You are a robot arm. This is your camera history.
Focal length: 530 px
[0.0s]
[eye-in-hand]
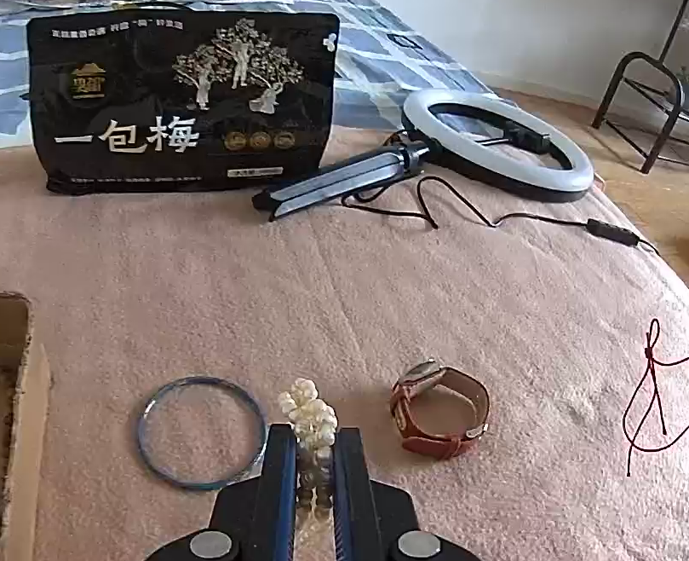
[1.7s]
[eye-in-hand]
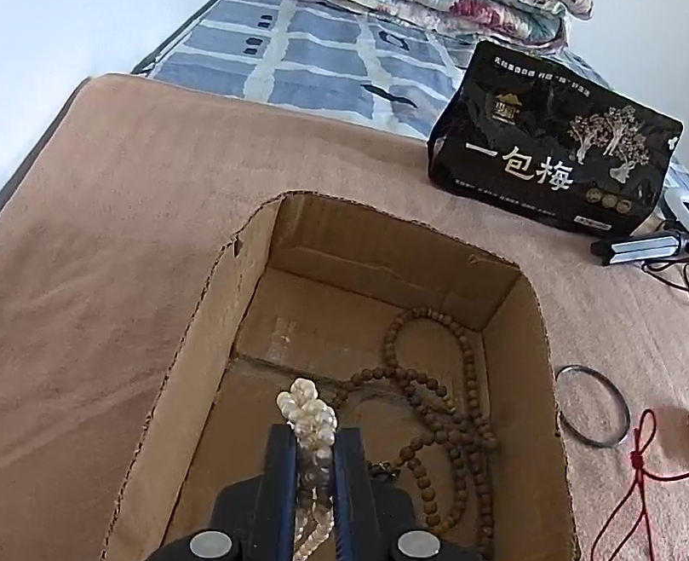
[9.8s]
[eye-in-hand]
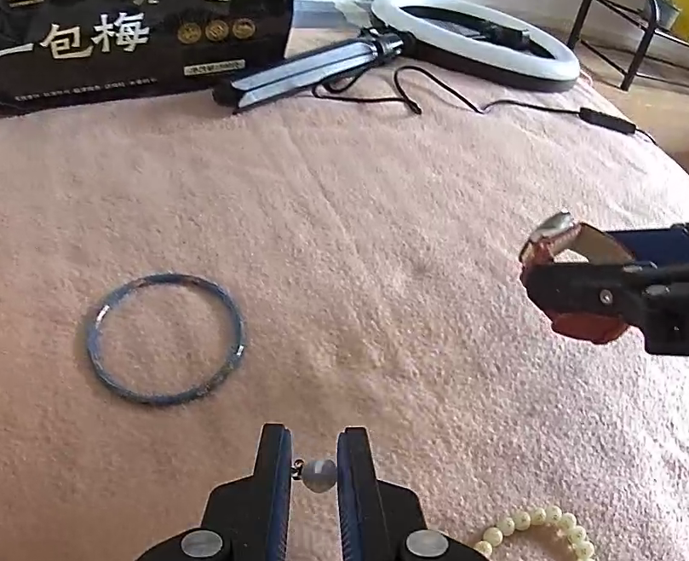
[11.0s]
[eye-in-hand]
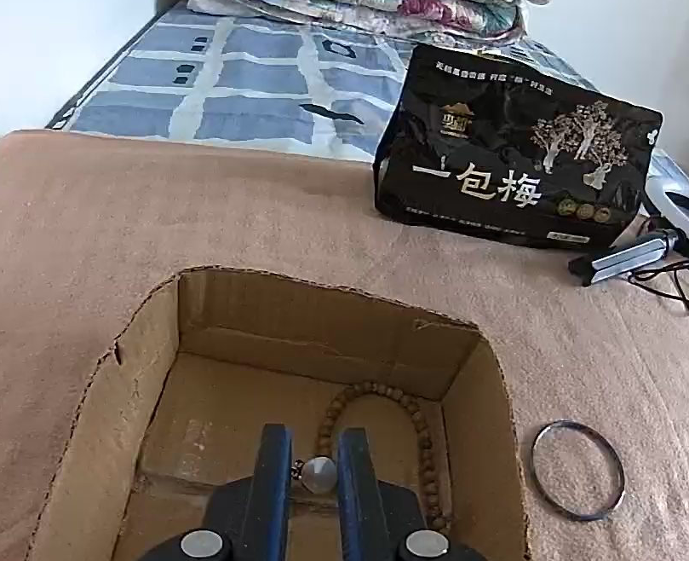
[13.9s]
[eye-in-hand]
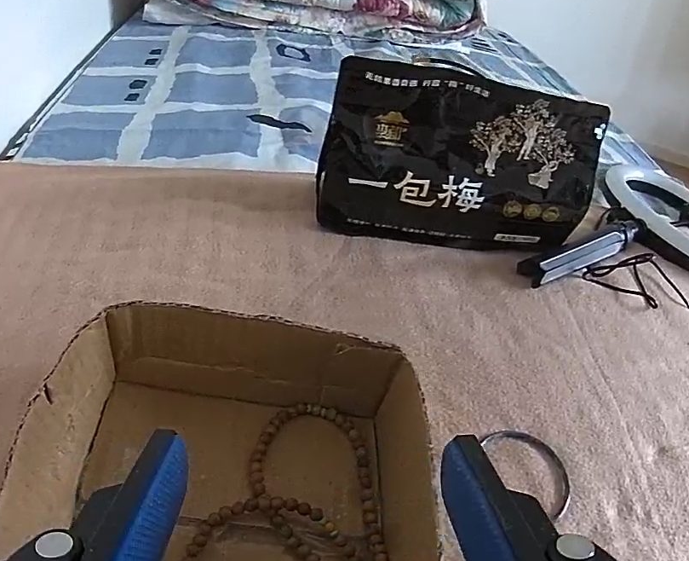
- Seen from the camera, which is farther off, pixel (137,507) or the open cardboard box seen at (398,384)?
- The open cardboard box seen at (398,384)
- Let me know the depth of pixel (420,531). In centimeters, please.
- Approx. 20.6 centimeters
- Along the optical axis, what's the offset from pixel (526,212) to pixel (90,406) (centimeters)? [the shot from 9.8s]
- Approx. -14.6 centimeters
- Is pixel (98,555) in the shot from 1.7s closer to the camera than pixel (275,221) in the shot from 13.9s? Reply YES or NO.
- YES
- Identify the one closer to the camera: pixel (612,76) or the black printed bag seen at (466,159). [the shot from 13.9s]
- The black printed bag seen at (466,159)
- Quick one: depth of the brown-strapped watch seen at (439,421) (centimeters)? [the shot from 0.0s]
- Approx. 30.5 centimeters
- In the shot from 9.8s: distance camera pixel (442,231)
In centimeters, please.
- Approx. 30.5 centimeters
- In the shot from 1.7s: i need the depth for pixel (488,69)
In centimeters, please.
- Approx. 42.0 centimeters
